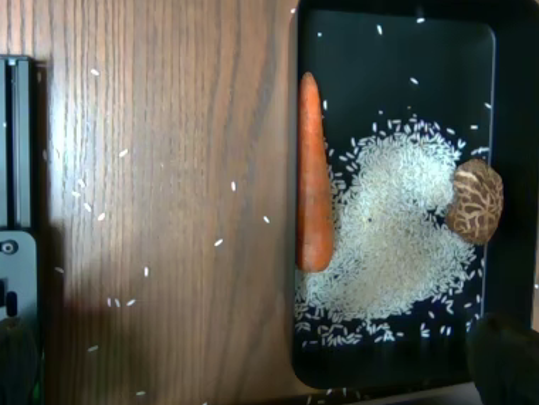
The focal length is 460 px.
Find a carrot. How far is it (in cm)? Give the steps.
Location: (314, 195)
Endpoints: (315, 270), (317, 86)
Apparent size = √((317 - 315)² + (270 - 86)²) = 184 px
True size ≈ 12.6 cm
Depth = focal length × true size / apparent size = 460 × 12.6 / 184 = 31.5 cm
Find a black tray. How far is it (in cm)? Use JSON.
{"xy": [471, 50], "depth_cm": 35.4}
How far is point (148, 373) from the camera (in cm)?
32.2
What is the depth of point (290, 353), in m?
0.337
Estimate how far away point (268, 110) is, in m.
0.326
